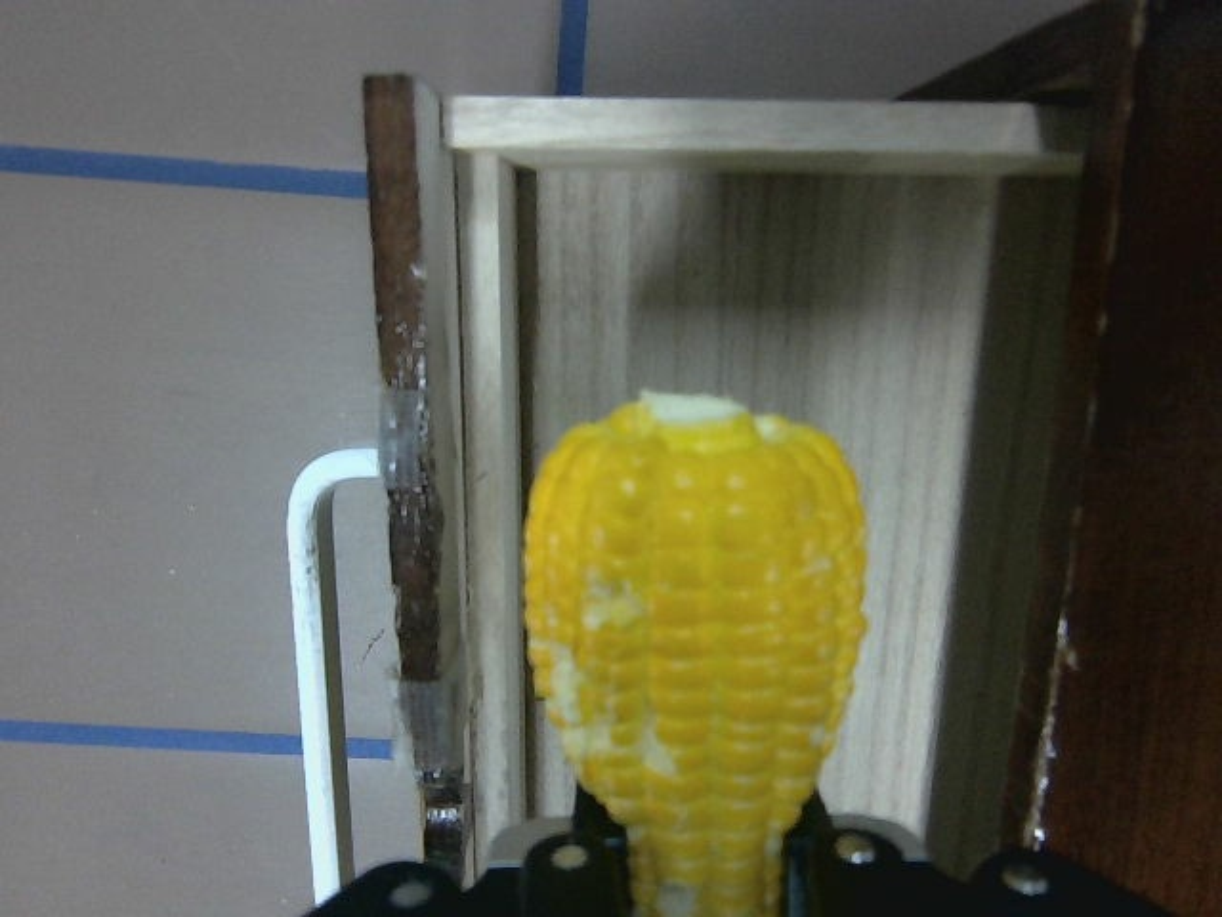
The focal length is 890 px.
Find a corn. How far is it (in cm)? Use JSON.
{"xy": [692, 631], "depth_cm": 11.3}
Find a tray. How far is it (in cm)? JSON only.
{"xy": [915, 383], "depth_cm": 24.3}
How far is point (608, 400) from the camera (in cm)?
24.2
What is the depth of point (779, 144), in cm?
17.9
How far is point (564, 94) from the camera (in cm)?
33.8
